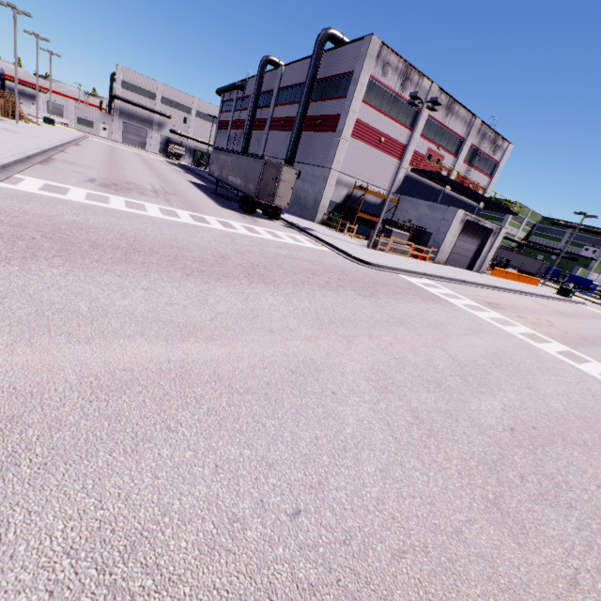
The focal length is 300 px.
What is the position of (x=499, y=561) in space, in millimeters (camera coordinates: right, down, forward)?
(2054, 2695, 3107)

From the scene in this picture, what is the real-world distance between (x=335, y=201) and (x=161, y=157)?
2188 inches

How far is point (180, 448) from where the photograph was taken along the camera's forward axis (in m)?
3.21

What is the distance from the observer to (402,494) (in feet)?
11.5

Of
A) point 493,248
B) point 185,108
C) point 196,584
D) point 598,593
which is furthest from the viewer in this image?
point 185,108

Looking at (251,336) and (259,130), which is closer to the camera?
(251,336)

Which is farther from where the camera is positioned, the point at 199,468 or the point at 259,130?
the point at 259,130

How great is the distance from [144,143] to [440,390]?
289ft

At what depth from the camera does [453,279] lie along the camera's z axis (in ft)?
70.0

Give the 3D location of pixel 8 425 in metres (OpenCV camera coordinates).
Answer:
(-2.80, 1.20, 2.89)

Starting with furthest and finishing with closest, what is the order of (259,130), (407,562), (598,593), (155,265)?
1. (259,130)
2. (155,265)
3. (598,593)
4. (407,562)

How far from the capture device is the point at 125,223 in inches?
411

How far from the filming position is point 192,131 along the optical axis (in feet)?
250

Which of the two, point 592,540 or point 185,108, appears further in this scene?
point 185,108

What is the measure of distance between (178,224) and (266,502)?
1187cm

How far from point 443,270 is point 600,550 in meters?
22.2

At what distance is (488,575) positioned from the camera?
2.94m

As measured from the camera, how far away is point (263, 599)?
2.27 metres

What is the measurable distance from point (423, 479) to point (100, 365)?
4.44 m

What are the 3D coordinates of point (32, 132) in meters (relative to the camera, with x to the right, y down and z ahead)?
(-24.26, -15.17, 27.19)

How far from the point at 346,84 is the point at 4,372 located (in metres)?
30.8

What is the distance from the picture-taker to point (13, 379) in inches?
133

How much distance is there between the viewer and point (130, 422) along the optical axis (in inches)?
131
